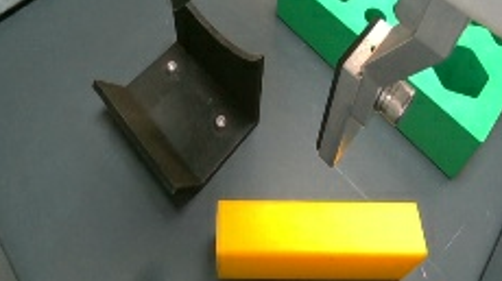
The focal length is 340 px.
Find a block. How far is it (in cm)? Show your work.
Pixel: (345, 240)
Edge pixels: (217, 240), (424, 240)
Size in pixels = 424 − 217 = 207 px
True size ≈ 14.8 cm
Distance = focal length × true size ÷ size in pixels = 340 × 14.8 ÷ 207 = 24.3 cm
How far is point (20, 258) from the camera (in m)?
0.284
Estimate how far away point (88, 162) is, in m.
0.323
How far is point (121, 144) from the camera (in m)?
0.332
